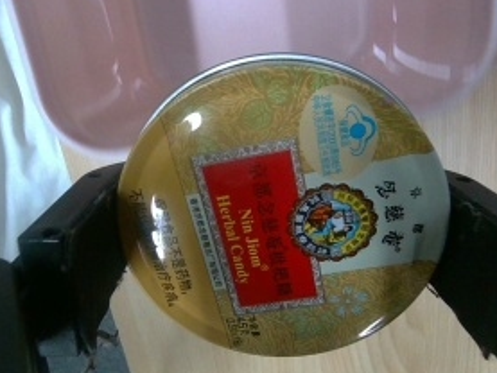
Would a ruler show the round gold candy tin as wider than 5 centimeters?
Yes

